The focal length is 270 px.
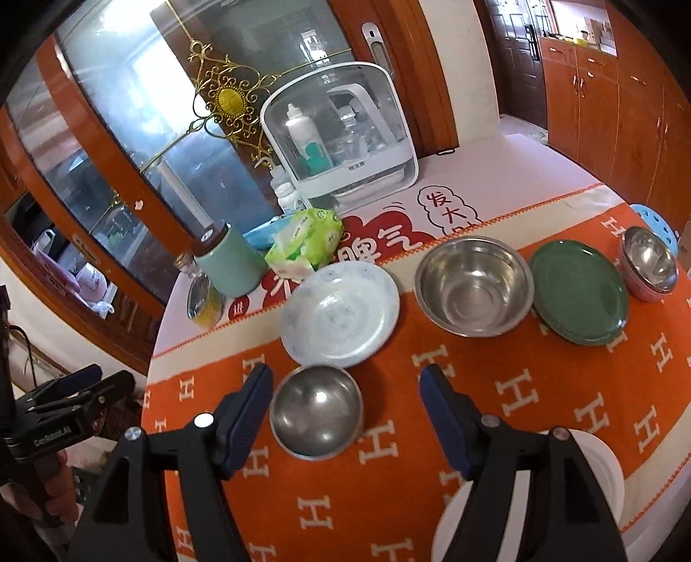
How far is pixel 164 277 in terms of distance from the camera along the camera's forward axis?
81.2cm

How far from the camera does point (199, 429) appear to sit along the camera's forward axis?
0.225ft

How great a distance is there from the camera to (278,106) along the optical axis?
0.392m

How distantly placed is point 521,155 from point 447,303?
50.2 centimetres

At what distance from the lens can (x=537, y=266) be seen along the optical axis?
1.012 ft

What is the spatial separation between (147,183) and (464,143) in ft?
2.911

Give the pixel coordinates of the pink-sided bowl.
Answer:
(650, 265)

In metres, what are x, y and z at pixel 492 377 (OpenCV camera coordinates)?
(0.176, 0.094, 0.272)

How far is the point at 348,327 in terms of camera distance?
0.382 m

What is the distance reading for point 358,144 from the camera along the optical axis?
0.464 metres

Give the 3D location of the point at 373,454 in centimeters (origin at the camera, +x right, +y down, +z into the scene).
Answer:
(3.2, 18.3, 27.1)

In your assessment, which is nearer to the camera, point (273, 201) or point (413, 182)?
point (413, 182)

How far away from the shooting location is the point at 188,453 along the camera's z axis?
58 millimetres

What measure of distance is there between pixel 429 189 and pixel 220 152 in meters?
0.515

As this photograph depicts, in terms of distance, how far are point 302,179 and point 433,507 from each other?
56.8 centimetres

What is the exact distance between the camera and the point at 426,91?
479mm

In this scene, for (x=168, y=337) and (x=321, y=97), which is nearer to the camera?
(x=321, y=97)

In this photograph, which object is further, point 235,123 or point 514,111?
point 514,111
